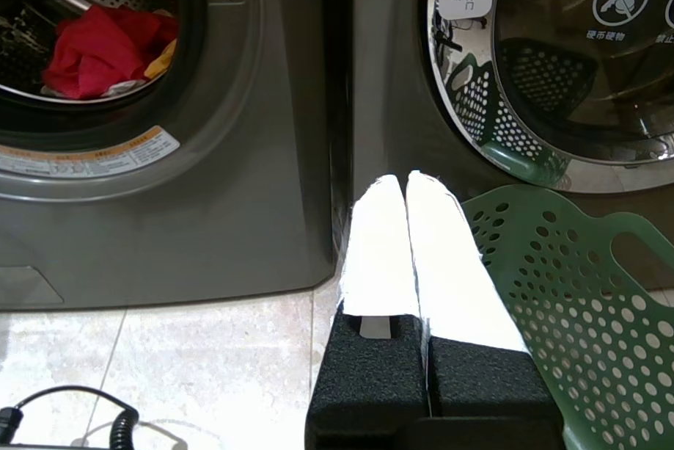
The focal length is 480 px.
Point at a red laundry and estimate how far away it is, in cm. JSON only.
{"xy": [110, 42], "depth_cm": 63.2}
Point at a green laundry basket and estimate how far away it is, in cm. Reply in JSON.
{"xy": [654, 391], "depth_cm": 57.8}
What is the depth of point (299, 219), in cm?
69.8
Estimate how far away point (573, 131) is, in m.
0.572
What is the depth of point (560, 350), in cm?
70.1
